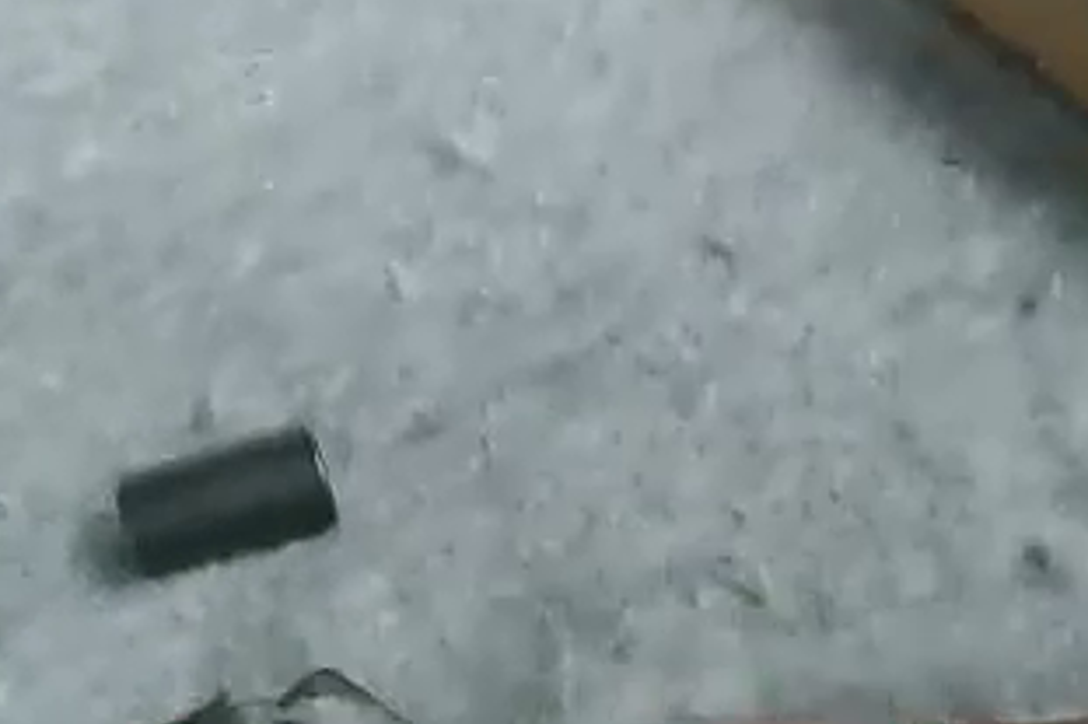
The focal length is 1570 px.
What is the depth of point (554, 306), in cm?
28.7
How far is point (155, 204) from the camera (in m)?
0.33
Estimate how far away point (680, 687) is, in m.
0.23
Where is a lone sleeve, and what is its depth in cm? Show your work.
Pixel: (225, 498)
Edge pixels: (121, 532), (323, 474)
Span in the image = sqrt((323 - 121)**2 + (532 - 474)**2) = 210 px
Real span ~ 3.4 cm
Distance from the camera = focal length * real span / span in the image = 1570 * 3.4 / 210 = 25.4 cm
